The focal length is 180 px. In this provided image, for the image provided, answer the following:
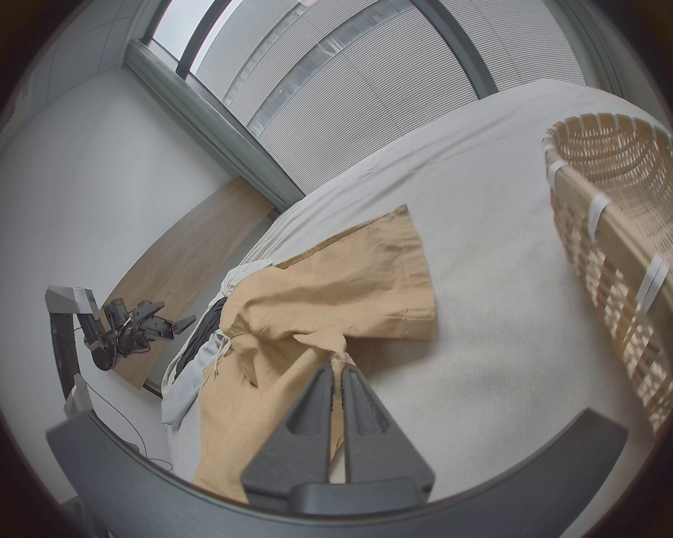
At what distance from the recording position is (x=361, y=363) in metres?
0.151

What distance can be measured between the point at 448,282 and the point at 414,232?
93 millimetres

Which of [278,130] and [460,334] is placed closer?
[460,334]

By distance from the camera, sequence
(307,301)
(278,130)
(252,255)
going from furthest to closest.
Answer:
(278,130)
(252,255)
(307,301)

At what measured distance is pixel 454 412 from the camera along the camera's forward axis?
0.080 m

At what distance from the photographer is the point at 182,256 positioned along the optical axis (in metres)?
0.847

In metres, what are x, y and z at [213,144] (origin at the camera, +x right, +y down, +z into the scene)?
(-0.935, -0.951, 1.047)

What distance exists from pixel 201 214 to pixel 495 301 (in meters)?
1.372

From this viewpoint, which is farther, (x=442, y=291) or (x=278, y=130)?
(x=278, y=130)

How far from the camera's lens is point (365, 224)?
321mm

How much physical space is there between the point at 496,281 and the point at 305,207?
2.867 feet

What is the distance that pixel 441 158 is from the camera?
31.5cm

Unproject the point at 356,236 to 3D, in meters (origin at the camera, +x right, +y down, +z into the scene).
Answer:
(0.036, -0.059, 0.315)

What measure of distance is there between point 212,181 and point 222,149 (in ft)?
0.827

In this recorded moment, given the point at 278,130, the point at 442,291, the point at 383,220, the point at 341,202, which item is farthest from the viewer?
the point at 278,130

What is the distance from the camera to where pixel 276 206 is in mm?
1423

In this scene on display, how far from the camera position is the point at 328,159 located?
1116 mm

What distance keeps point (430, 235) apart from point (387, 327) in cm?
13.6

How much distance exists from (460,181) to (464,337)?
0.236m

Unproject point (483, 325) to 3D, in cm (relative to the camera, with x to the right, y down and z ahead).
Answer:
(10.3, 3.9, 10.2)

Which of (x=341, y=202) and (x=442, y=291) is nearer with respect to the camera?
(x=442, y=291)

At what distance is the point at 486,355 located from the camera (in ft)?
0.292

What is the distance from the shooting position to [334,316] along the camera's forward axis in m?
0.147
